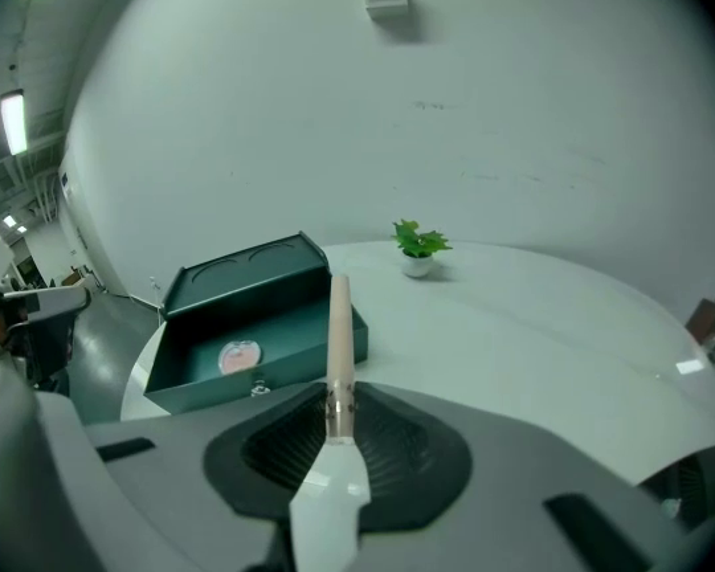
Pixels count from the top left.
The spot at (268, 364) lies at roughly 0.161 m from the camera.
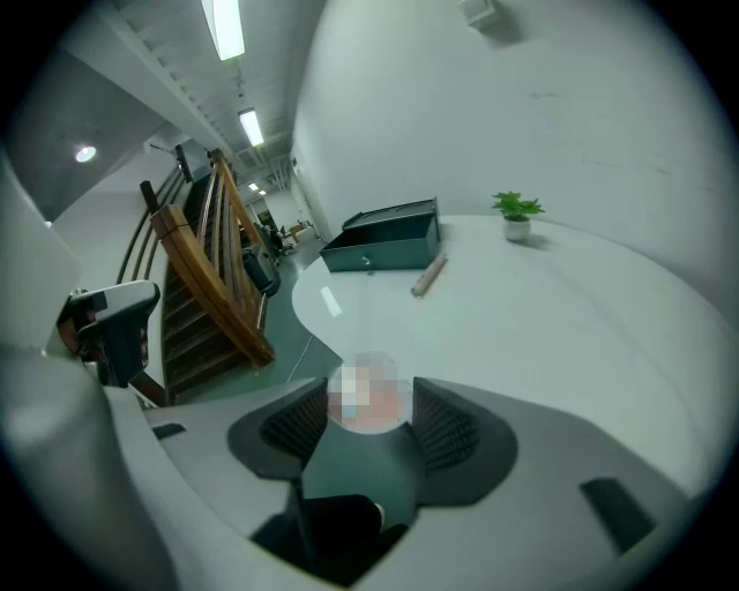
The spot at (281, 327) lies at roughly 1.628 m from the camera.
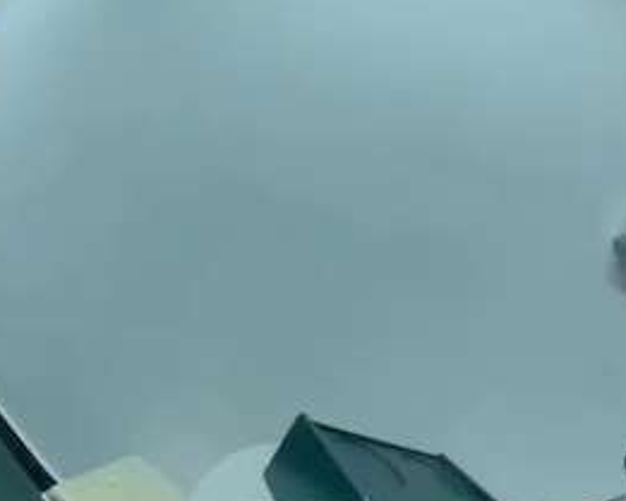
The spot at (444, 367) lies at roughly 0.619 m from the camera.
